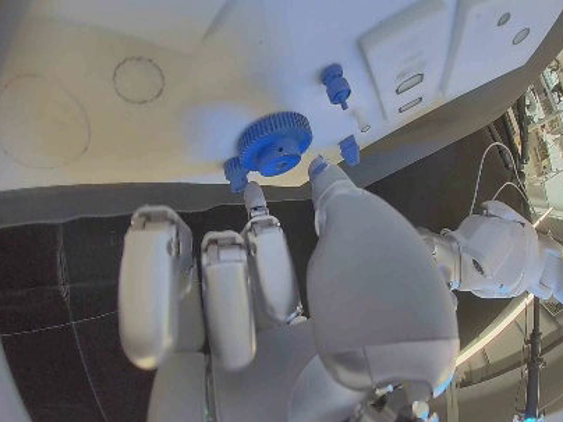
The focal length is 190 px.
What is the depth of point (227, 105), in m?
0.094
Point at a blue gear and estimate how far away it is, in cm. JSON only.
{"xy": [272, 145], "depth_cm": 12.7}
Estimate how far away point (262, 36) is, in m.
0.065
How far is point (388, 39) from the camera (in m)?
0.079
